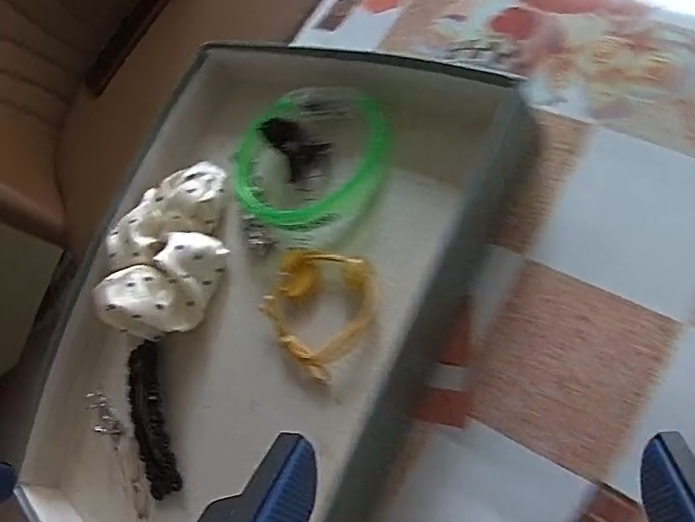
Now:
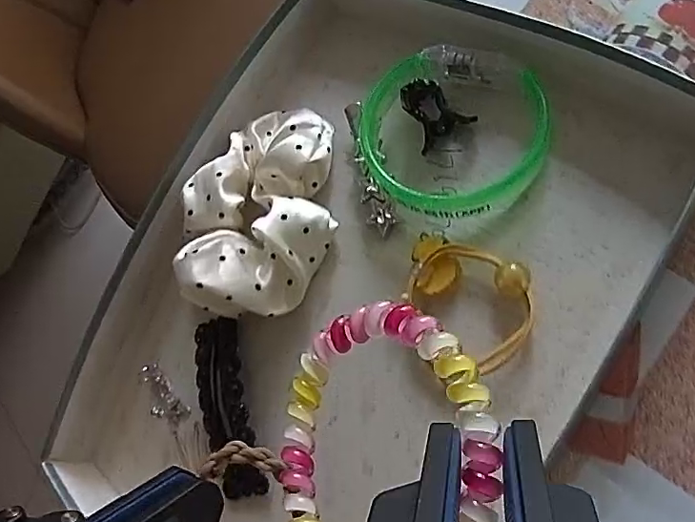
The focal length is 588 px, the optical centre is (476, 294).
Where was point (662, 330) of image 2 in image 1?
[493, 300]
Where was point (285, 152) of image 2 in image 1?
[181, 196]
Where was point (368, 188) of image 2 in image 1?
[246, 217]
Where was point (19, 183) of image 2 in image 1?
[18, 279]
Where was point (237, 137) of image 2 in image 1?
[151, 192]
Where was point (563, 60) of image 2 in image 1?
[392, 81]
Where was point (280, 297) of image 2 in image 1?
[181, 315]
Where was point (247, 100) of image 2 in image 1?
[162, 162]
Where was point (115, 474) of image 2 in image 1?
[75, 494]
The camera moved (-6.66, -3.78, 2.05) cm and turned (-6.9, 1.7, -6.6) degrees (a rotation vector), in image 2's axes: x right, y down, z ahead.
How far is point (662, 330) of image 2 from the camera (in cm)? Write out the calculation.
In image 1: (493, 300)
Lens distortion: small
Without the rotation = (493, 300) rotated by (6.9, -1.7, 6.6) degrees = (479, 230)
Shift in x = 479 − 662 = -183 px
Pixels from centre = 479 − 476 = 3 px
Depth = (focal length × move right − pixels from centre × move ahead) / shift = (588 × (-6.66) − 3 × 2.05) / (-183) = (-3916.08 − 6.15) / (-183) = -3922.23 / (-183) = 21.4 cm
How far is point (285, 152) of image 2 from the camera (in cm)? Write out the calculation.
In image 1: (181, 196)
Lens distortion: too large to triangulate
Estimated depth ≈ 23.1 cm
